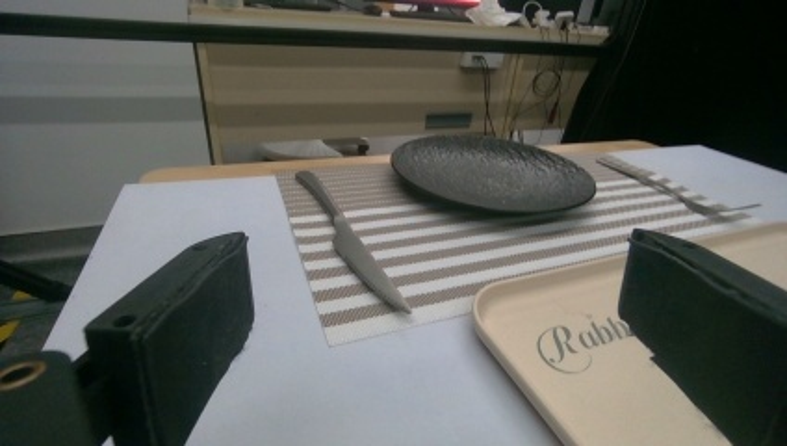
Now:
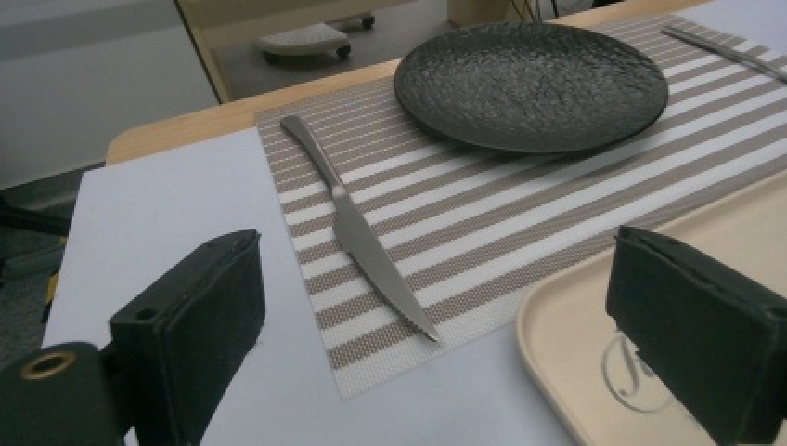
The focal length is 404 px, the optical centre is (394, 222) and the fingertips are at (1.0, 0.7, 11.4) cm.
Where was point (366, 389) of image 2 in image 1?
[350, 341]
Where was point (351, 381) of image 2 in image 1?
[338, 336]
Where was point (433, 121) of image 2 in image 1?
[421, 183]
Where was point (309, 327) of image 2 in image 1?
[306, 300]
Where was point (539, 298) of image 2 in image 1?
[491, 295]
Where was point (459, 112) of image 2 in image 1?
[441, 181]
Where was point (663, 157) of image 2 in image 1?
[592, 231]
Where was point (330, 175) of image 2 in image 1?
[333, 209]
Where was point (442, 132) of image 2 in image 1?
[427, 190]
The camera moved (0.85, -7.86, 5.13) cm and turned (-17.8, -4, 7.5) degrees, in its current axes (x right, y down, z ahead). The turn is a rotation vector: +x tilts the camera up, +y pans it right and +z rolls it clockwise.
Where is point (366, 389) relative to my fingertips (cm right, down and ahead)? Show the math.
In image 1: (350, 341)
Lens distortion: small
Without the rotation = (350, 341) rotated by (17.8, 4, -7.5) degrees = (387, 215)
Parallax in y = 215 - 389 = -174 px
Pixels from centre = 215 - 222 = -7 px
Depth = (focal length * move down - pixels from centre * move ahead) / parallax = (404 * (-7.86) - (-7) * 5.13) / (-174) = (-3175.44 - (-35.91)) / (-174) = -3139.53 / (-174) = 18.0 cm
Right of the camera = (x - centre x) * depth / focal length = (366 - 394) * 18.0 / 404 = -1.2 cm
Down from the camera = (y - centre y) * depth / focal length = (389 - 222) * 18.0 / 404 = 7.4 cm
Offset = (right, down, depth) - fingertips = (-1.2, 7.4, 18.0) - (1.0, 0.7, 11.4) = (-2.2, 6.7, 6.6) cm
If I closed now, would that point be between the fingertips? no
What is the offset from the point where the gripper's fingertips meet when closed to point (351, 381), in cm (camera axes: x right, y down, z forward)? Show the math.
In image 1: (338, 336)
Lens distortion: small
Without the rotation = (338, 336) rotated by (17.8, 4, -7.5) degrees = (375, 212)
Parallax in y = 212 - 381 = -169 px
Pixels from centre = 212 - 222 = -10 px
Depth = (focal length * move down - pixels from centre * move ahead) / parallax = (404 * (-7.86) - (-10) * 5.13) / (-169) = (-3175.44 - (-51.3)) / (-169) = -3124.14 / (-169) = 18.5 cm
Right of the camera = (x - centre x) * depth / focal length = (351 - 394) * 18.5 / 404 = -2.0 cm
Down from the camera = (y - centre y) * depth / focal length = (381 - 222) * 18.5 / 404 = 7.3 cm
Offset = (right, down, depth) - fingertips = (-2.0, 7.3, 18.5) - (1.0, 0.7, 11.4) = (-3.0, 6.6, 7.1) cm
If I closed now, would that point be between the fingertips? no
